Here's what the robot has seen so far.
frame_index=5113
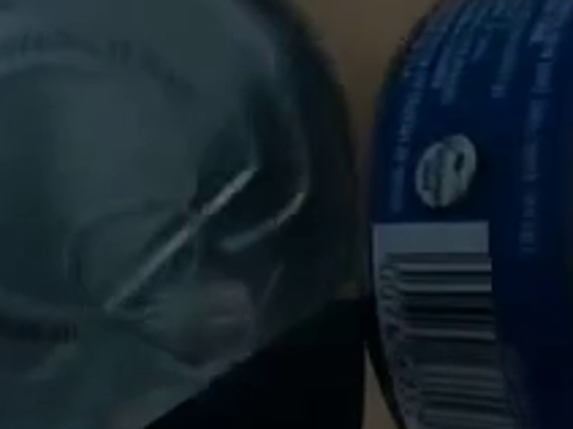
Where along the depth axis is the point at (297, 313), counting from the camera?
About 0.15m.
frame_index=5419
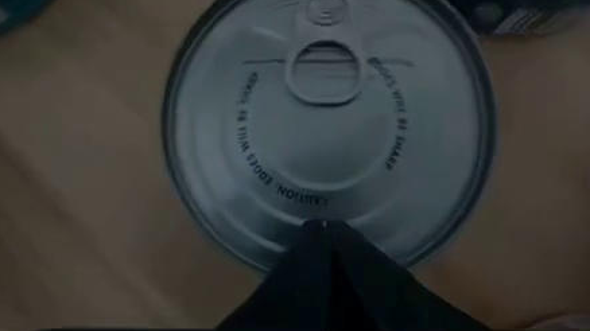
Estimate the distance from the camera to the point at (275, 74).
About 0.11m.
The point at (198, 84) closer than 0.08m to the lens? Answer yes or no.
No.
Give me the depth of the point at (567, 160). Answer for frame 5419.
About 0.15m.
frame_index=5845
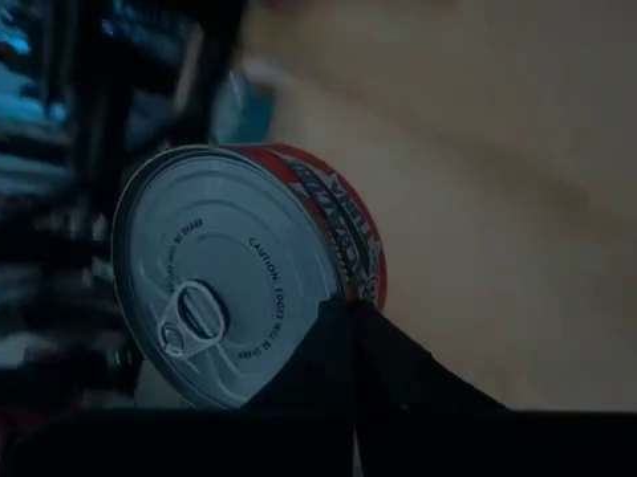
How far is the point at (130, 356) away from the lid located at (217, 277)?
About 0.72m.
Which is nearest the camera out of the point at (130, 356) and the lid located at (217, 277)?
The lid located at (217, 277).
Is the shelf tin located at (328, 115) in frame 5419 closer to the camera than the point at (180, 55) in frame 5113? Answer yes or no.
Yes.
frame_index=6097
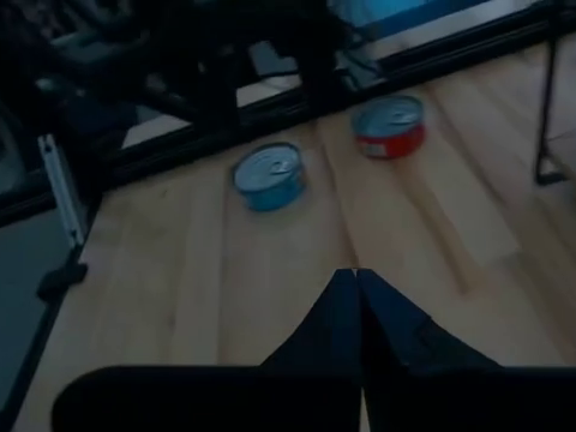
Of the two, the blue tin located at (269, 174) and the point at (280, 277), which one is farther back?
The blue tin located at (269, 174).
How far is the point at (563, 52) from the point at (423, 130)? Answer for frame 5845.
About 0.09m.
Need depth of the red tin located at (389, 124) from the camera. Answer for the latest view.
About 0.44m.
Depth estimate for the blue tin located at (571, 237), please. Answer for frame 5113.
About 0.09m.
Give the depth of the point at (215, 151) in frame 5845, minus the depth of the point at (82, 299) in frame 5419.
-0.07m.
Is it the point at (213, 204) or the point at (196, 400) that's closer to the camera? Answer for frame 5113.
The point at (196, 400).
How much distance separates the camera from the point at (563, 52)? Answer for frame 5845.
About 0.22m.
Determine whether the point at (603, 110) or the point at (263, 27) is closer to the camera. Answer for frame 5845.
The point at (603, 110).
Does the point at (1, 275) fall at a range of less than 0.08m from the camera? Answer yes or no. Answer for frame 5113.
No.
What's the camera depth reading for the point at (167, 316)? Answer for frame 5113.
About 0.14m.
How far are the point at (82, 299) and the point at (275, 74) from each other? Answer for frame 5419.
About 0.14m.
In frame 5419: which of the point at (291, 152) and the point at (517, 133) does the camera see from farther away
The point at (517, 133).
